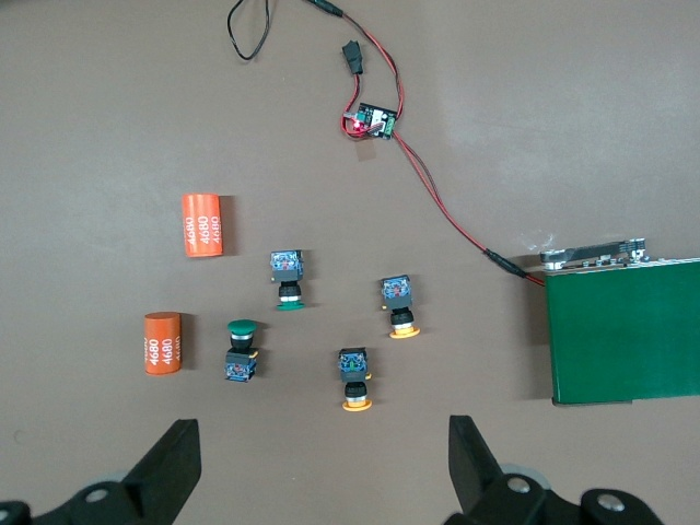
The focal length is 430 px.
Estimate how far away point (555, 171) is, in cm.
51.8
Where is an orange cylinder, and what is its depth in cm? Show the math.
Pixel: (161, 325)
Edge pixels: (162, 312), (162, 374)
Apparent span = 374 - 312 = 62 px
Actual span ≈ 8.4 cm
Distance from the camera = focal length * actual span / apparent span = 430 * 8.4 / 62 = 58.3 cm
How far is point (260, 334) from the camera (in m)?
0.590
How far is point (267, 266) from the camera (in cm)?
57.8
